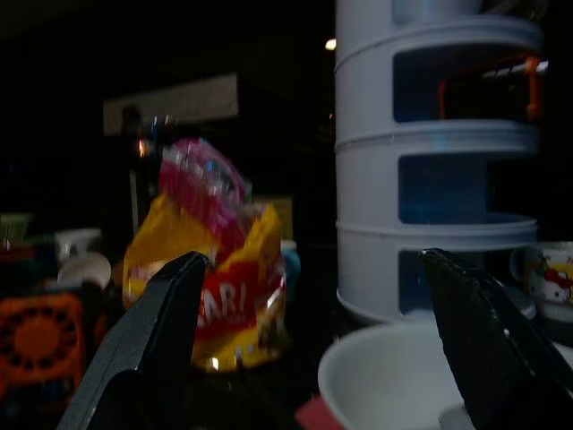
I'd like the distance from the camera to the yellow snack bag at pixel x=220, y=288.
321 mm.

distance from camera to the spot at pixel x=250, y=281?
330 mm.

What's the distance between the yellow snack bag at pixel x=220, y=288 and the spot at pixel x=482, y=407?
269 mm.

Depth to the spot at pixel x=517, y=293, please.
458 mm.

From the viewpoint of this shot, is the spot at pixel x=261, y=342 under 200 mm away? Answer yes or no.
No.

Measure the spot at pixel x=250, y=281 to the spot at pixel x=261, y=342, straight line.
56 mm.

